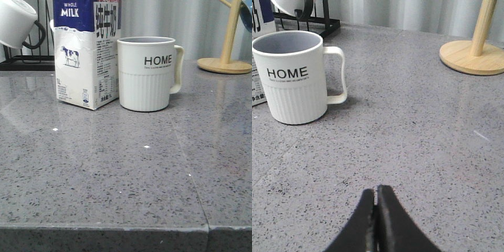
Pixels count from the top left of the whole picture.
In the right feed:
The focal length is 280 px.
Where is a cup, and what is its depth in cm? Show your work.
Pixel: (297, 77)
Endpoints: (290, 30), (318, 118)
Apparent span = √((318 − 290)² + (118 − 30)²) = 92 px
Physical span ≈ 11.4 cm
Depth = focal length × physical span ÷ apparent span = 280 × 11.4 ÷ 92 = 34.7 cm
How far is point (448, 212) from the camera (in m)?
0.255
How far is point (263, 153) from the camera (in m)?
0.318
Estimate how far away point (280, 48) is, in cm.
35.4
